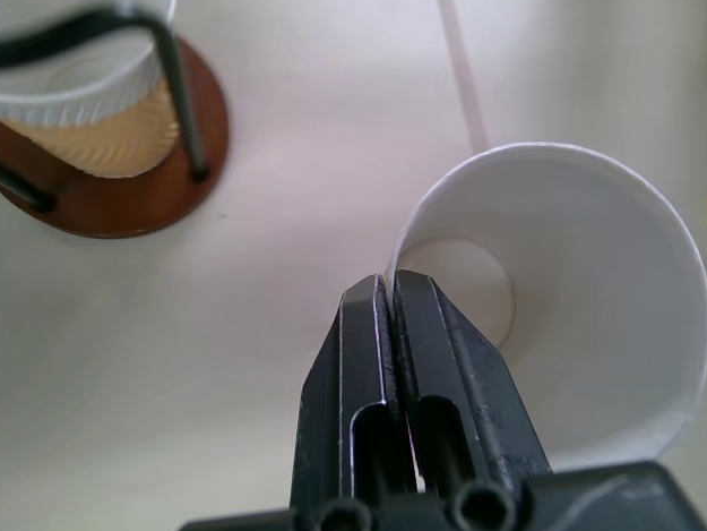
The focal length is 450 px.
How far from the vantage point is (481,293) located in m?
0.16

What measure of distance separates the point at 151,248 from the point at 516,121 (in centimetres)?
21.2

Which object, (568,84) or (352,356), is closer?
(352,356)

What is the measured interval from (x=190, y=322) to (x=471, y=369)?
16.2 cm

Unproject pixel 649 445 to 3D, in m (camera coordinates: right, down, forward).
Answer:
(0.058, 0.035, 0.087)

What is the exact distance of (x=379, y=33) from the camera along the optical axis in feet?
0.81

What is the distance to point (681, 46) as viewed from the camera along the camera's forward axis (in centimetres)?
30.7

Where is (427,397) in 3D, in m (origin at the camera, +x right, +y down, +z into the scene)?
(0.010, 0.018, 0.060)

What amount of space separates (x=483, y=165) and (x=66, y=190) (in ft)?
0.60

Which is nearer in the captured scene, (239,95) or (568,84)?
(239,95)

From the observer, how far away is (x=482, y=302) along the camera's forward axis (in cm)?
15.9

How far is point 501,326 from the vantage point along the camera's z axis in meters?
0.16

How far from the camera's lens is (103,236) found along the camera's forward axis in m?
0.19

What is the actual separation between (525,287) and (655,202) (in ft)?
0.19

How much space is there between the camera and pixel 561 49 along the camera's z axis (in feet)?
0.92

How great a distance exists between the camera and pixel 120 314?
0.628 feet

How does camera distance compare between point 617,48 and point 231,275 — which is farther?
point 617,48
